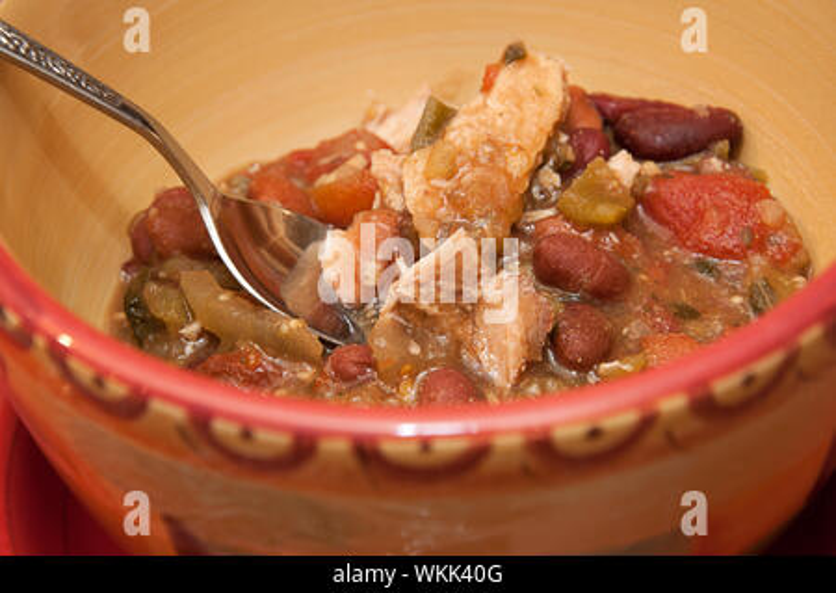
Physically, the tomato chunk at 719,216 is about 1.0 inches in length.
The longest visible dimension of the red kidney bean at 675,131 is 0.8 inches.
Going straight from the tomato chunk at 719,216 to the piece of meat at 487,153 covers 1.5 inches.
